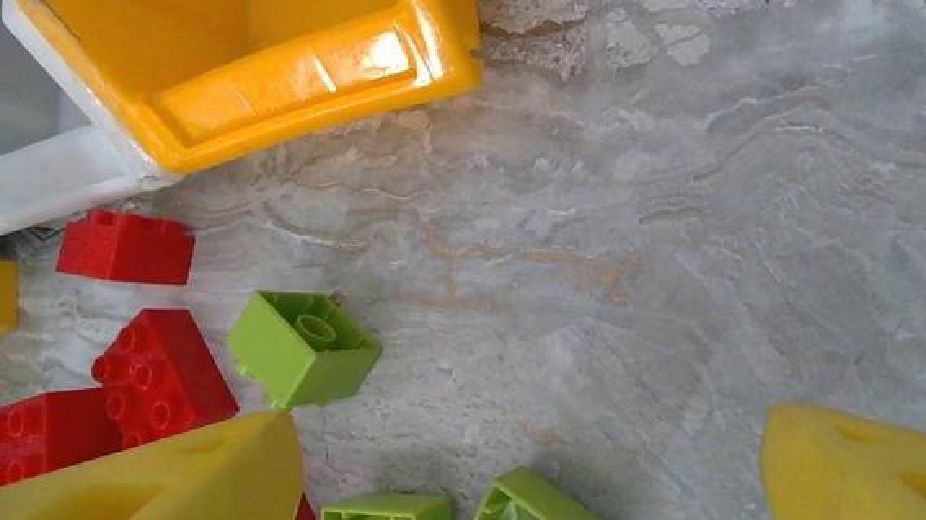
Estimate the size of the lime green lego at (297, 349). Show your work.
Actual size ≈ 4.2 cm
Endpoints: (248, 303), (347, 395)
Apparent size = √((347 − 248)² + (395 − 303)²) = 135 px
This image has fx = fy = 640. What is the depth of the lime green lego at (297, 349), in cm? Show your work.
Distance = focal length × actual size / apparent size = 640 × 4.2 / 135 = 19.9 cm
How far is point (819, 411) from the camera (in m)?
0.085
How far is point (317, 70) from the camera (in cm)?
18.5
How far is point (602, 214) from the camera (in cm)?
18.5
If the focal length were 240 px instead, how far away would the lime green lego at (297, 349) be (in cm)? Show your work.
Distance = focal length × actual size / apparent size = 240 × 4.2 / 135 = 7.5 cm
